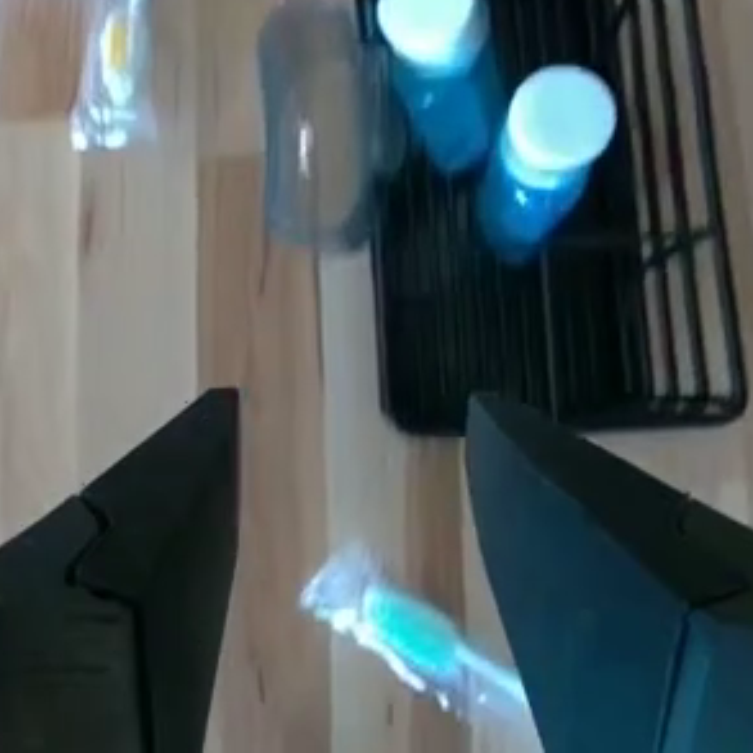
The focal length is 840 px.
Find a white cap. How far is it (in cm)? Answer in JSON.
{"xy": [433, 11], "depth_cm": 18.9}
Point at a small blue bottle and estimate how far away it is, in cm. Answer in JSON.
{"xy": [564, 109], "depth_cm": 18.0}
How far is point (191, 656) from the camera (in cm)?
7.7
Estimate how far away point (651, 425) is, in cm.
26.0
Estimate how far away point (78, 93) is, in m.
0.308
